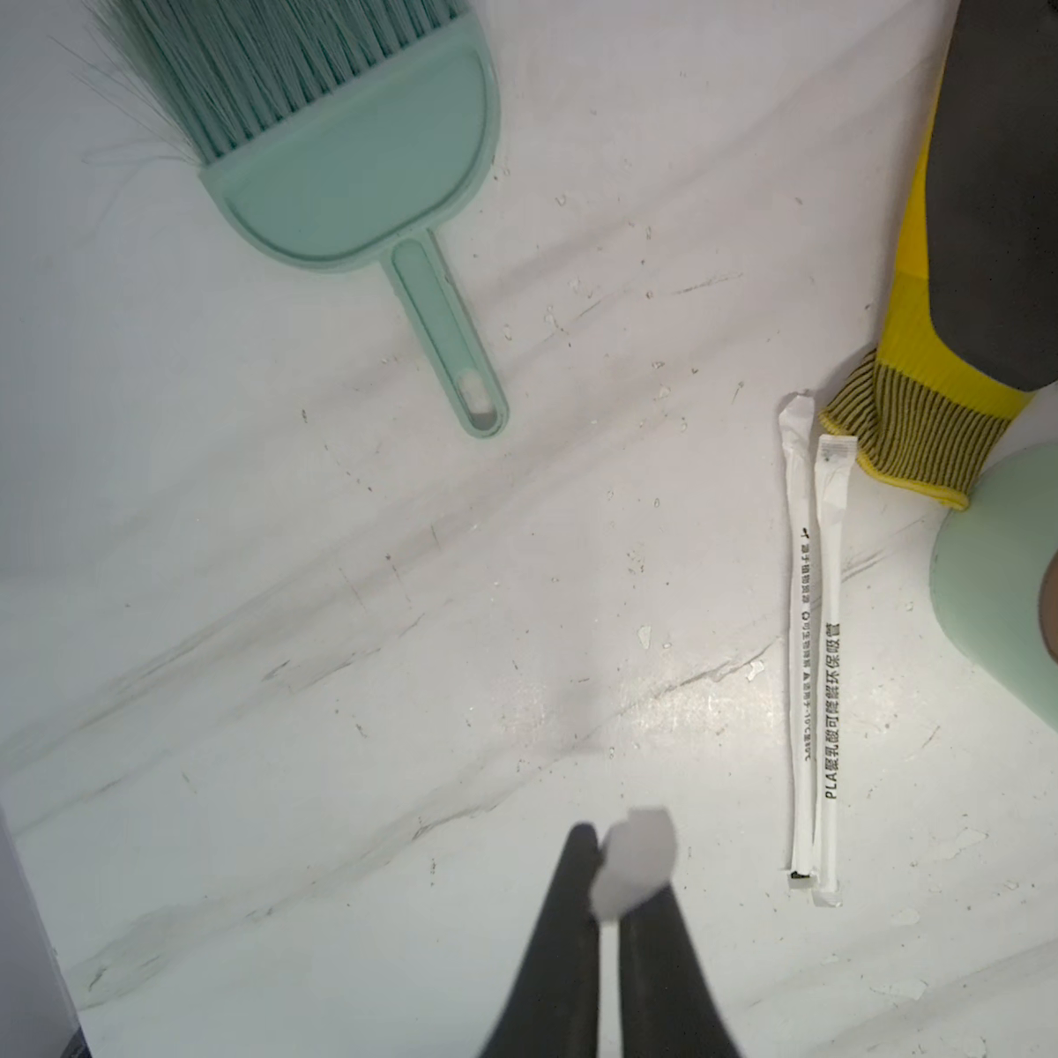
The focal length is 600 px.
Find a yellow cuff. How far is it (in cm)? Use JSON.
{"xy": [927, 413], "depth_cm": 24.5}
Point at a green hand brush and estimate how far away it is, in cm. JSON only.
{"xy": [328, 100], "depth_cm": 22.1}
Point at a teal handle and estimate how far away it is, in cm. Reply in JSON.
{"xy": [416, 270], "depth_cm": 23.9}
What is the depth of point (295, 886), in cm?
32.0
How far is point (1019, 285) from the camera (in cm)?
22.4
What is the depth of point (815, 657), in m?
0.281
